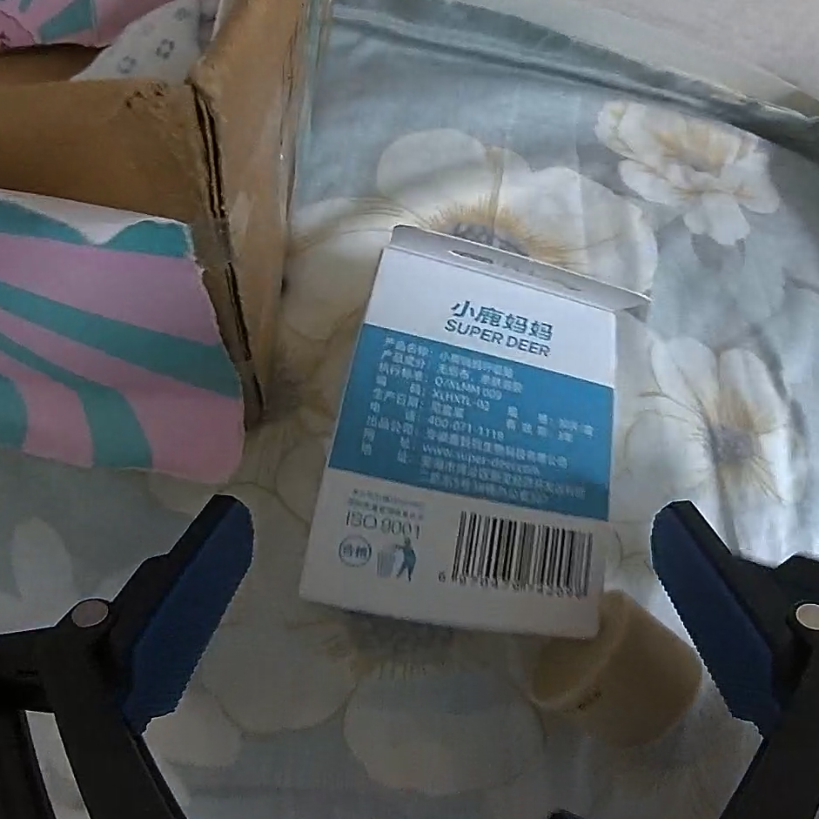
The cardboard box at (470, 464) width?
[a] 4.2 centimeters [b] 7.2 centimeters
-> b
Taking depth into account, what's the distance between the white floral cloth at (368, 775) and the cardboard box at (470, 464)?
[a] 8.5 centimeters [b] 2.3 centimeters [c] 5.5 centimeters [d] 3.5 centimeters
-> a
